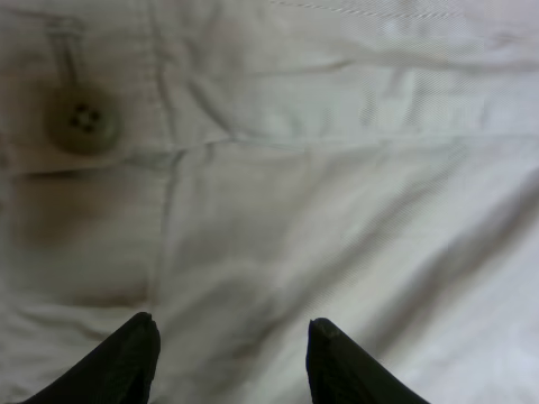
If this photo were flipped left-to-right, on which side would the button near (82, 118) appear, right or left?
Right
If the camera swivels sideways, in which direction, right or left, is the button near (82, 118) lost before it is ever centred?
Right
